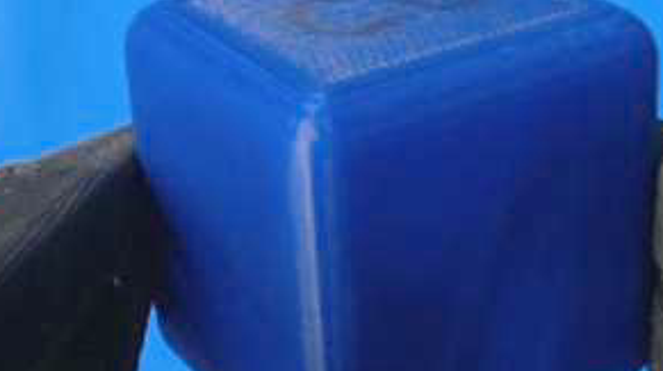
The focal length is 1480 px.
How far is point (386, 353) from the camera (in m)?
0.12
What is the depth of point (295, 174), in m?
0.11
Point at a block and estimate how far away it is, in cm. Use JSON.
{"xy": [395, 208], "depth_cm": 11.6}
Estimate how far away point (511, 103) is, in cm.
12.0
